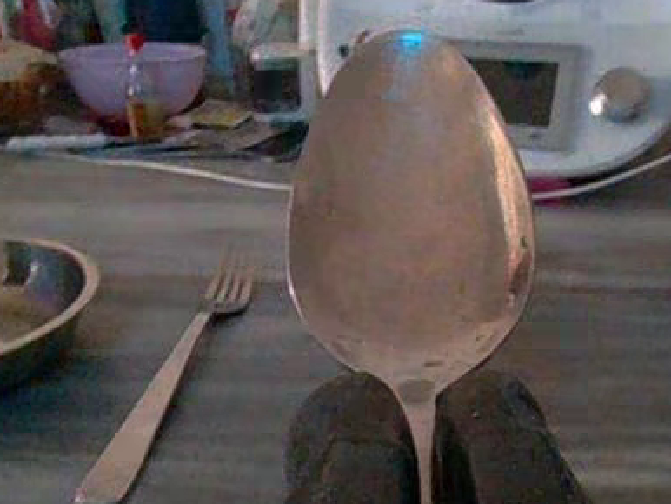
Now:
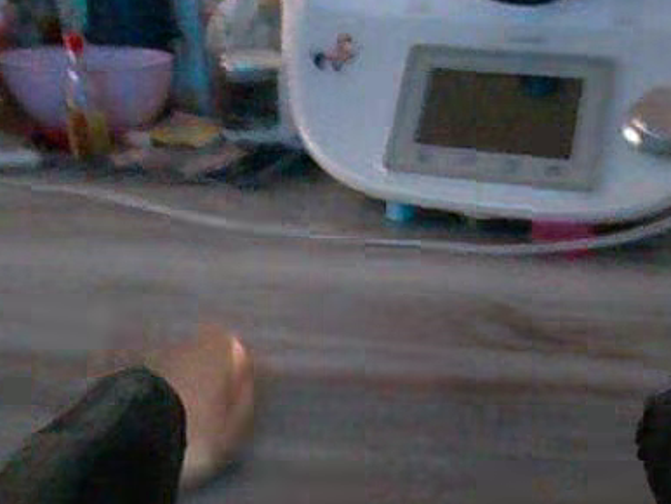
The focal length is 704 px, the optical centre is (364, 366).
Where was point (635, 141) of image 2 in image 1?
[599, 110]
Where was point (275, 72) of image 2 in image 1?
[296, 61]
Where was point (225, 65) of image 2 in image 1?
[253, 56]
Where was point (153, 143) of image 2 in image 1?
[194, 124]
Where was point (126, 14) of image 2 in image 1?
[160, 13]
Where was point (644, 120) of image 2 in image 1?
[605, 94]
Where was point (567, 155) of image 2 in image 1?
[546, 123]
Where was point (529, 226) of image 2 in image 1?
hidden
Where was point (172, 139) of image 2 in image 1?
[210, 121]
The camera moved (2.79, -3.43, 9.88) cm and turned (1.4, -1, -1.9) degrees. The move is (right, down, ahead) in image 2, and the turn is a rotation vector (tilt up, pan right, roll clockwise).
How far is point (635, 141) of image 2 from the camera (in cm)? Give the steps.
Same point in image 1: (599, 110)
Lens distortion: small
Corrected for the turn = (599, 110) rotated by (-1.4, 1, 1.9) degrees = (619, 136)
Disparity in x = 619 − 635 = -16 px
Pixels from centre = 619 − 364 = 255 px
Depth = (focal length × move right − pixels from centre × move ahead) ÷ disparity = (704 × 2.79 − 255 × 9.88) ÷ (-16) = (1964.16 − 2519.4) ÷ (-16) = -555.24 ÷ (-16) = 34.7 cm
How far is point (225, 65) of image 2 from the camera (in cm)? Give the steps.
Same point in image 1: (253, 56)
Lens distortion: small
Corrected for the turn = (253, 56) rotated by (-1.4, 1, 1.9) degrees = (277, 74)
Disparity in x = 277 − 225 = 52 px
Pixels from centre = 277 − 364 = -87 px
Depth = (focal length × move right − pixels from centre × move ahead) ÷ disparity = (704 × 2.79 − (-87) × 9.88) ÷ 52 = (1964.16 − (-859.56)) ÷ 52 = 2823.72 ÷ 52 = 54.3 cm
